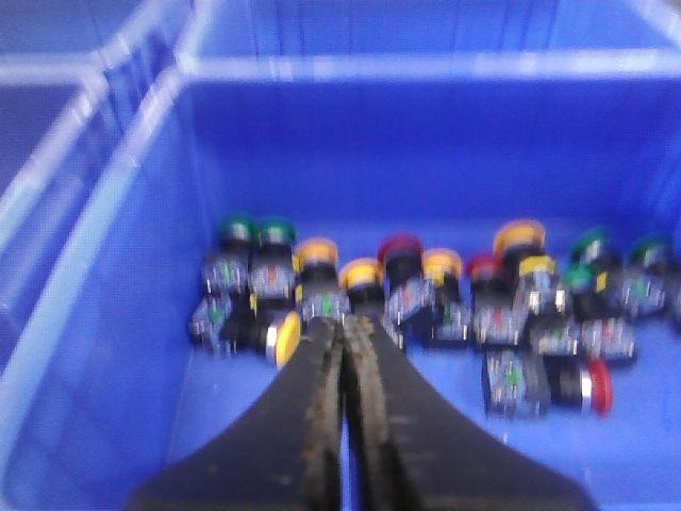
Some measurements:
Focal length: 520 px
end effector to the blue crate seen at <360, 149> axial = 32 centimetres
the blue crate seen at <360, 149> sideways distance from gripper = right: 2 centimetres
